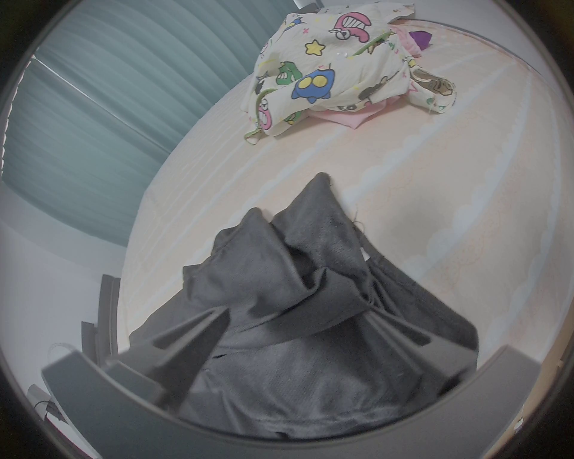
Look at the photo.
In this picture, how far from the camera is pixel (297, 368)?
83 millimetres
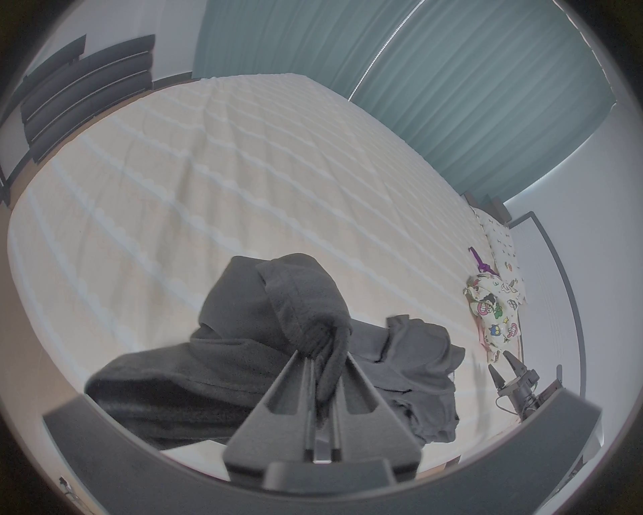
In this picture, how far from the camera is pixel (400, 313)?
269 millimetres
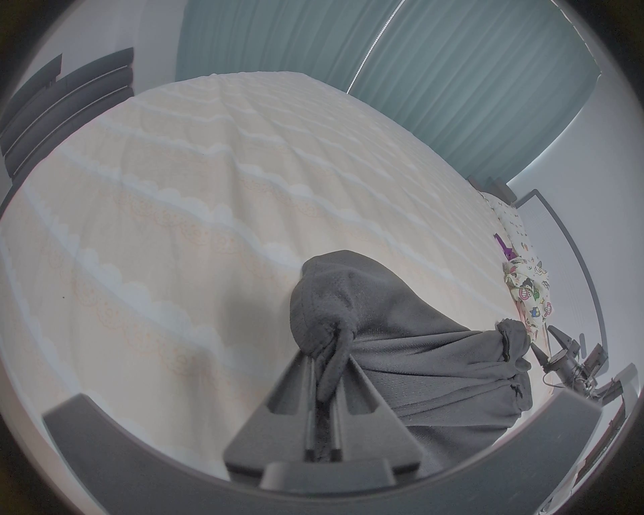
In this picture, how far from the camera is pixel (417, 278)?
182 millimetres
